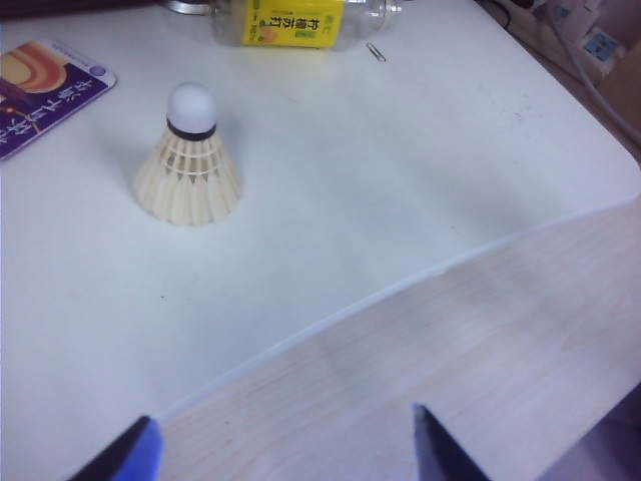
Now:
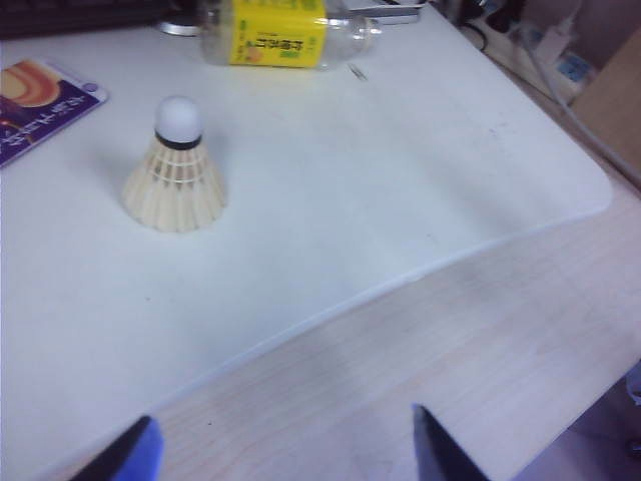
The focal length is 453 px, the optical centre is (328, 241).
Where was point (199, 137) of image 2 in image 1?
[213, 127]
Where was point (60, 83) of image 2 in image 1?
[66, 67]
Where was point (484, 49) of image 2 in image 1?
[507, 26]
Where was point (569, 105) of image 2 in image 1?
[596, 86]
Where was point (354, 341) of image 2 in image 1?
[371, 337]
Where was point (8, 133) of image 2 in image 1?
[14, 121]
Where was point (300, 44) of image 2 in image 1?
[317, 23]
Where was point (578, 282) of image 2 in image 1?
[603, 274]
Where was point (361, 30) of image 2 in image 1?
[380, 7]
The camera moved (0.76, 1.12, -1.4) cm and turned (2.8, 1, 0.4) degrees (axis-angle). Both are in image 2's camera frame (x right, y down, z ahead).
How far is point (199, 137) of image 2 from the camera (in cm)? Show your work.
Same point in image 1: (213, 127)
Lens distortion: small
With the camera's turn undone = (213, 127) rotated by (-2.8, -1, -0.4) degrees = (205, 151)
Parallax in y = 151 - 137 = 14 px
Pixels from centre = 151 - 241 = -90 px
Depth = (focal length · move down - pixels from centre · move ahead) / parallax = (453 · 1.12 - (-90) · (-1.4)) / 14 = (507.36 - 126) / 14 = 381.36 / 14 = 27.2 cm
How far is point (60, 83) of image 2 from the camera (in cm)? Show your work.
Same point in image 1: (66, 67)
Lens distortion: small
With the camera's turn undone = (66, 67) rotated by (-2.8, -1, -0.4) degrees = (59, 92)
Parallax in y = 92 - 83 = 9 px, too small to triangulate
Estimated depth ≈ 34.5 cm
